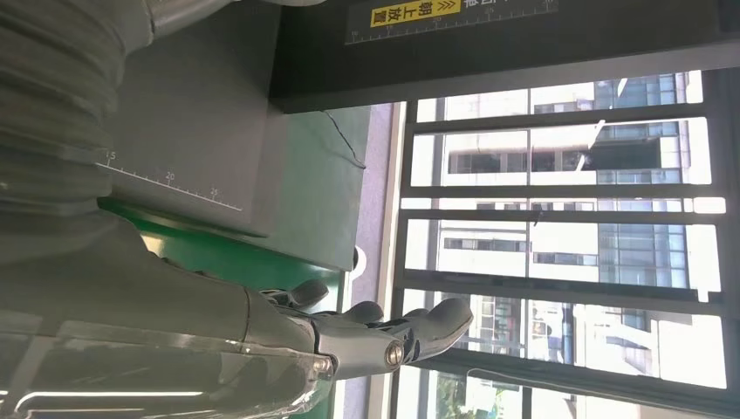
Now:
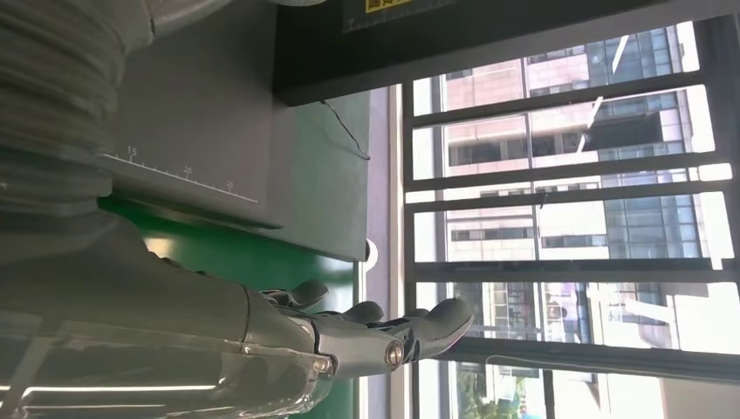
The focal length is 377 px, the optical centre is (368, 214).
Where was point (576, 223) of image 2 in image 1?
[569, 241]
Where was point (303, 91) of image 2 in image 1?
[300, 100]
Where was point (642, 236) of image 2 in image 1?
[632, 260]
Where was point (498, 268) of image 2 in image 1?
[488, 280]
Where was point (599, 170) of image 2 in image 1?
[596, 192]
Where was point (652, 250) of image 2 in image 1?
[641, 275]
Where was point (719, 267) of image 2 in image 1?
[705, 300]
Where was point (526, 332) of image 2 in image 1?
[510, 346]
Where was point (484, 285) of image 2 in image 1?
[473, 295]
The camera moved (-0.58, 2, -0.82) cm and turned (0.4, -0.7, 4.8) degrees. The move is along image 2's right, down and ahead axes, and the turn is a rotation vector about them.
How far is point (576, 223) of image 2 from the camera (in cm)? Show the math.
Same point in image 1: (569, 241)
Lens distortion: small
With the camera's turn undone = (569, 241) rotated by (-0.4, 0.7, -4.8) degrees = (577, 227)
Parallax in y = 227 − 223 = 4 px, too small to triangulate
Estimated depth ≈ 149.7 cm
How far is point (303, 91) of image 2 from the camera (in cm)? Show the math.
Same point in image 1: (300, 100)
Lens distortion: small
With the camera's turn undone = (300, 100) rotated by (-0.4, 0.7, -4.8) degrees = (296, 109)
Parallax in y = 109 − 91 = 18 px
Pixels from centre = 109 − 214 = -105 px
Depth = (focal length × move down − pixels from centre × move ahead) / parallax = (377 × 2 − (-105) × (-0.82)) / 18 = (754 − 86.1) / 18 = 667.9 / 18 = 37.1 cm
